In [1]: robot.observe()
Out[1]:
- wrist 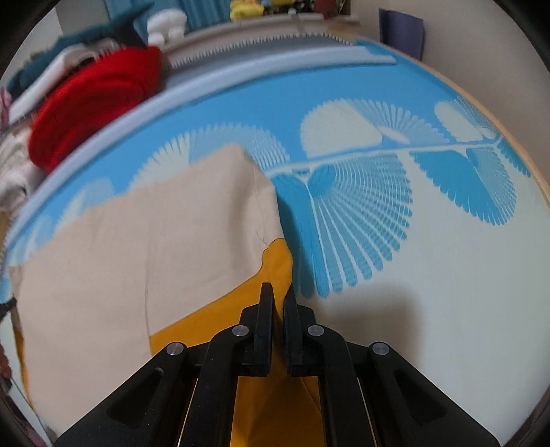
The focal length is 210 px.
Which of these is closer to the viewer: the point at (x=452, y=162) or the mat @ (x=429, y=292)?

mat @ (x=429, y=292)

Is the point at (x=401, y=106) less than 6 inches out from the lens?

no

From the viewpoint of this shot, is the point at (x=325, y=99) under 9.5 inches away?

no

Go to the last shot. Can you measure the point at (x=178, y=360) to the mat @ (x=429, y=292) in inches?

7.6

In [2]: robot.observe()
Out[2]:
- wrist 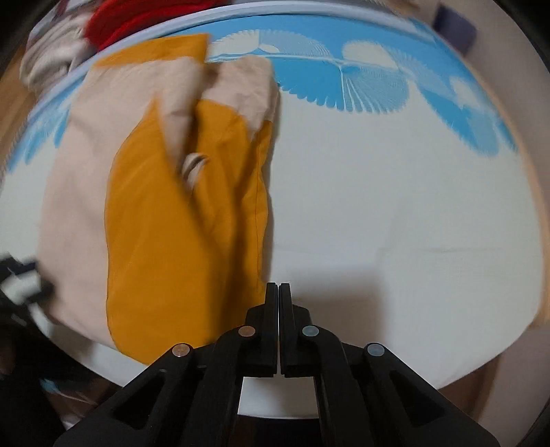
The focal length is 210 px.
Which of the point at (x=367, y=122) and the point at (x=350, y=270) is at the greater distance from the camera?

point at (x=367, y=122)

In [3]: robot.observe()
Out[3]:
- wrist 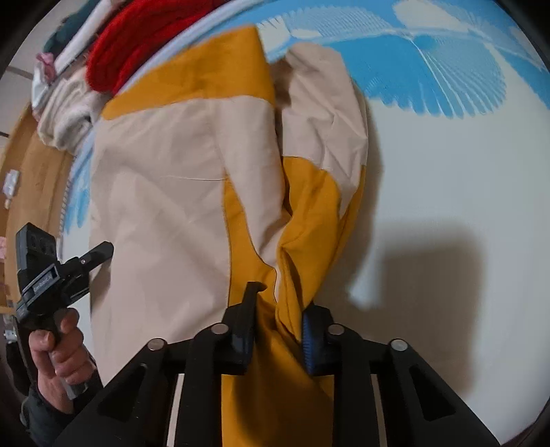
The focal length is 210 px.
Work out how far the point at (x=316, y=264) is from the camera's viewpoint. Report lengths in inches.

3.7

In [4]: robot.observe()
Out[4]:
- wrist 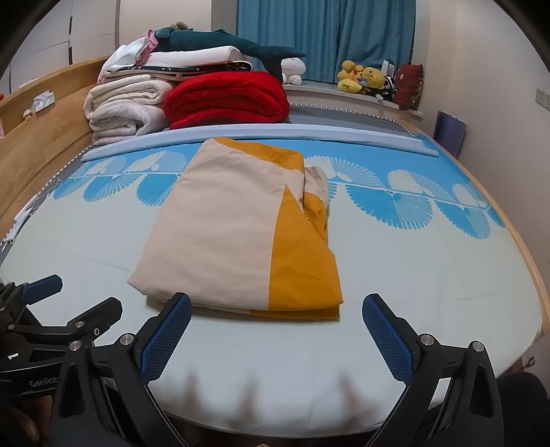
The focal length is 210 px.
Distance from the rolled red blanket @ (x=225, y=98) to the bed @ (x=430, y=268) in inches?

35.6

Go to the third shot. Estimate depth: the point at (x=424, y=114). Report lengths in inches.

4.3

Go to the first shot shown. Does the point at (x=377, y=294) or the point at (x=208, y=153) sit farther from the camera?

point at (x=208, y=153)

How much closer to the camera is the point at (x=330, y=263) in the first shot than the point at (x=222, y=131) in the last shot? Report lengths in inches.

22.5

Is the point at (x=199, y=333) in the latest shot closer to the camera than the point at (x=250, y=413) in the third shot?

no

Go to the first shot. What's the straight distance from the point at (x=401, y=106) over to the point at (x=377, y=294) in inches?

13.3

